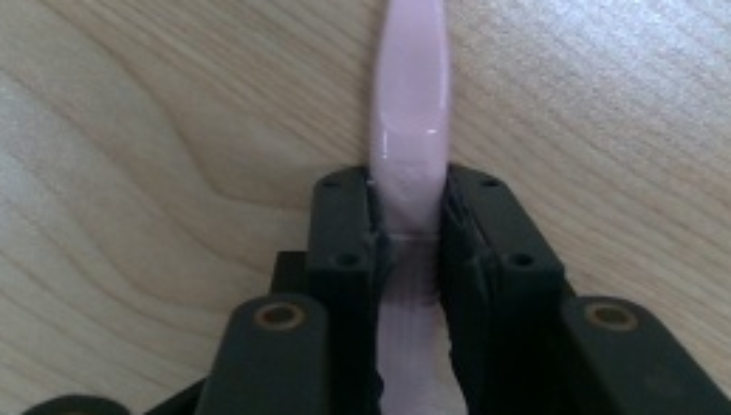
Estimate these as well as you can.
Give the depth of the surface at (x=388, y=244) relative to the camera. The surface at (x=388, y=244) sits about 9.0 cm away.
What's the distance to the surface at (x=698, y=343) from the camera position? It's roughly 12.0 cm from the lens.
What is the depth value of the surface at (x=52, y=86)? Roughly 10.3 cm from the viewpoint.
Give me the range from the camera to the surface at (x=4, y=162). Approximately 10.7 cm.
Need depth of the surface at (x=345, y=1) from the camera. Around 9.9 cm.
The surface at (x=345, y=1) from the surface at (x=52, y=86), distance? Just about 5.2 cm.
